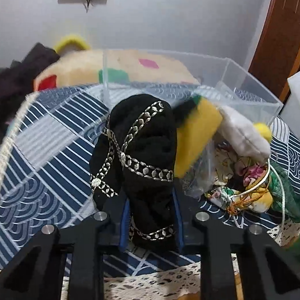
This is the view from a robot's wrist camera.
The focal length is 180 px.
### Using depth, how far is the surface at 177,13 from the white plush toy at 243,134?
1711 mm

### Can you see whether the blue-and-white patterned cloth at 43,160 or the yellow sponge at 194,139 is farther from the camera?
The blue-and-white patterned cloth

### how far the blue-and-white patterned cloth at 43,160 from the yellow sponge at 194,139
170 mm

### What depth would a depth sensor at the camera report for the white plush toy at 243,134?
147 mm

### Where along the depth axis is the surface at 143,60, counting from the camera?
276 mm

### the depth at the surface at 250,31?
1586 mm

